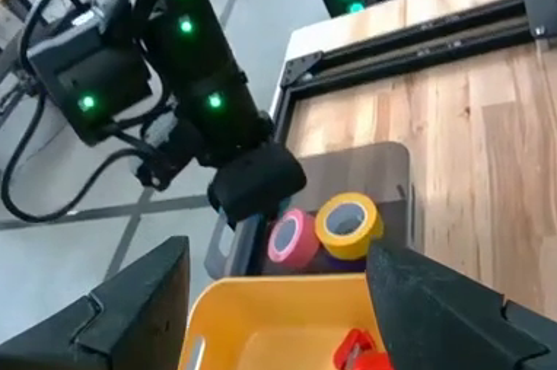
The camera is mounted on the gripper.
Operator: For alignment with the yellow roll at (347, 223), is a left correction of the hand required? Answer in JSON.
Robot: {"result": false}
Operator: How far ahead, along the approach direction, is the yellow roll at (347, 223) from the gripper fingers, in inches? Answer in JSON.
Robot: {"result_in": 12.6}
